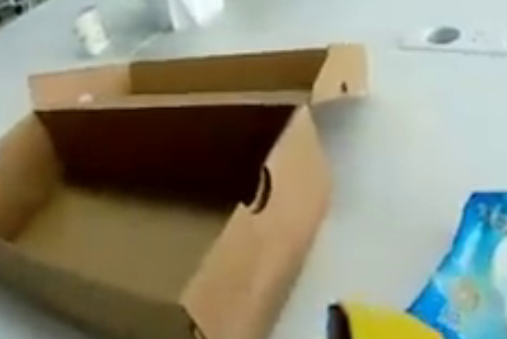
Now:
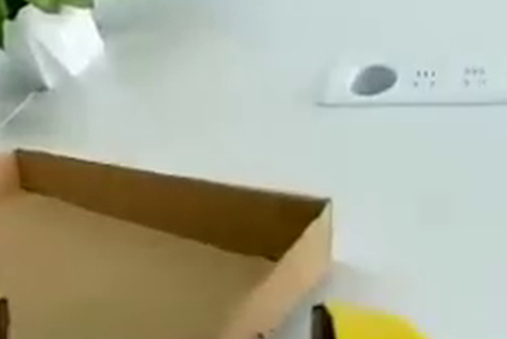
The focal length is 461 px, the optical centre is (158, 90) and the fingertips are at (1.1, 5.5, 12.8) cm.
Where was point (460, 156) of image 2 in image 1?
[498, 85]
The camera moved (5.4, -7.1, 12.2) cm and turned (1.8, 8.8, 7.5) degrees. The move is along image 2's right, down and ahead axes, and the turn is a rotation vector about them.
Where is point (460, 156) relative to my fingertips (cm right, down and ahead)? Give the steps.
Match in image 1: (498, 85)
Lens distortion: too large to triangulate
Estimated depth ≈ 24.7 cm
Right of the camera ≈ 19.3 cm
Down from the camera ≈ 4.2 cm
From the fingertips = (right, down, depth) − fingertips = (19.3, 4.2, 24.7) − (1.1, 5.5, 12.8) = (18.2, -1.3, 11.9) cm
If I closed now, would that point be between the fingertips? no
